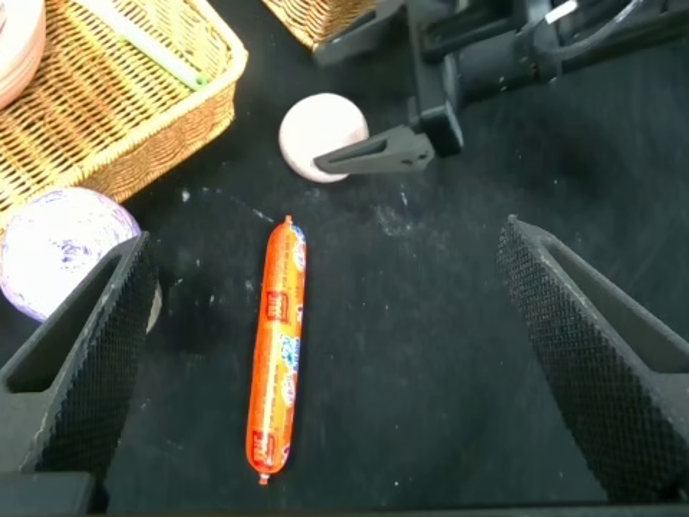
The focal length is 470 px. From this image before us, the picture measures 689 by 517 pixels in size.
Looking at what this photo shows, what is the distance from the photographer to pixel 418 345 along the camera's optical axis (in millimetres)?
361

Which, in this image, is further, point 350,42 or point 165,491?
point 350,42

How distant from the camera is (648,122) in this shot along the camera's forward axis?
0.518 meters

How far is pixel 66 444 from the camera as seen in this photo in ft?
0.234

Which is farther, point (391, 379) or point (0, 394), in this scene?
point (391, 379)

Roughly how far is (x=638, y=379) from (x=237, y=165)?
1.032 feet

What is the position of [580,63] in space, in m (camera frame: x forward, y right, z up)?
(0.275, 0.131, 0.109)

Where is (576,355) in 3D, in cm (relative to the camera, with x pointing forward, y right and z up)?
(10.2, 4.8, -2.0)

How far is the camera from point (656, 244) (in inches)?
18.62

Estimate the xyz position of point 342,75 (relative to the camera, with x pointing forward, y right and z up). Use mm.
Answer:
(412, -3, 162)

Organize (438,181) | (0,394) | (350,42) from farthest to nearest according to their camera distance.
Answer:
1. (438,181)
2. (350,42)
3. (0,394)

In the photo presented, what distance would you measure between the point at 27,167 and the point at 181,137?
0.108m

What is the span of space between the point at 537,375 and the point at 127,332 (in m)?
0.357

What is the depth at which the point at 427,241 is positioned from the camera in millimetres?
390

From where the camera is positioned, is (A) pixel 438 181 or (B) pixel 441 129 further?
(A) pixel 438 181

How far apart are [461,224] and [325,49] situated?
0.181 meters

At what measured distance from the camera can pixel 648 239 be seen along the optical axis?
0.471 m

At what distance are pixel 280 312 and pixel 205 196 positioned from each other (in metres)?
0.108

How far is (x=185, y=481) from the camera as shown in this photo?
28.1 cm

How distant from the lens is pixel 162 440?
0.927 ft

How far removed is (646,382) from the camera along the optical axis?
0.276 ft

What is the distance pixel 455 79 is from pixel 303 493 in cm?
27.7

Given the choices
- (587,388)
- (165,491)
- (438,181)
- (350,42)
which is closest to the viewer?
(587,388)
